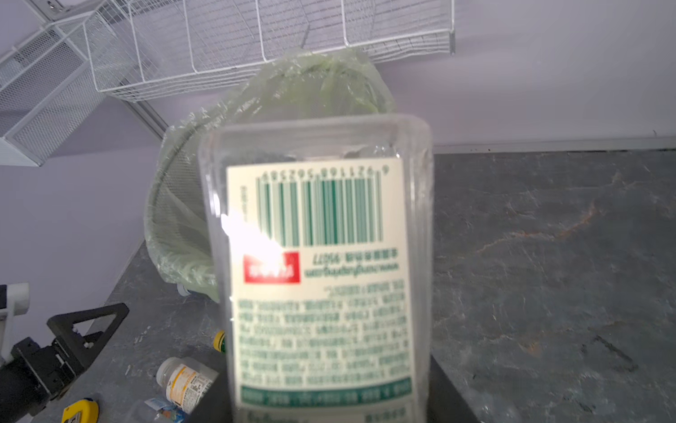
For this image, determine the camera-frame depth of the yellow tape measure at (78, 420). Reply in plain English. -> The camera is 507 mm from the yellow tape measure at (78, 420).
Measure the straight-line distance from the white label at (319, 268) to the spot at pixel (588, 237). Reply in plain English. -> It comes to 516 mm.
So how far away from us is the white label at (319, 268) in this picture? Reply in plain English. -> About 58 mm from the camera.
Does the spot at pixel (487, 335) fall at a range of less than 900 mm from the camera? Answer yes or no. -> Yes.
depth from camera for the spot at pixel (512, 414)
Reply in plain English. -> It's about 365 mm away.
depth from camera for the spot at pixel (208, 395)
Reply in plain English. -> It's about 75 mm away.
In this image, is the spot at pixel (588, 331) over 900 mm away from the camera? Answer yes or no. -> No.
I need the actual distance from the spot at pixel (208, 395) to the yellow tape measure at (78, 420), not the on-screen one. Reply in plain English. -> That's roughly 649 mm.
